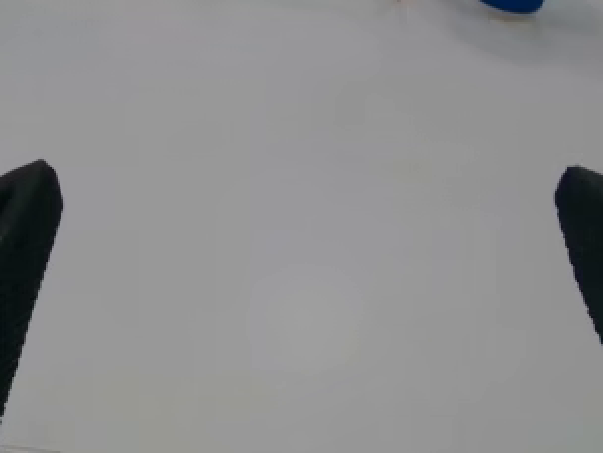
Depth reading at the point at (38, 68) (inches)? Leave out the unit.
14.4

Depth reading at the point at (205, 374) (inches)? Leave out the unit.
9.7

Depth reading at the point at (141, 54) (inches)? Leave out the unit.
15.5

Depth reading at the point at (32, 94) (inches)? Leave out the unit.
13.7

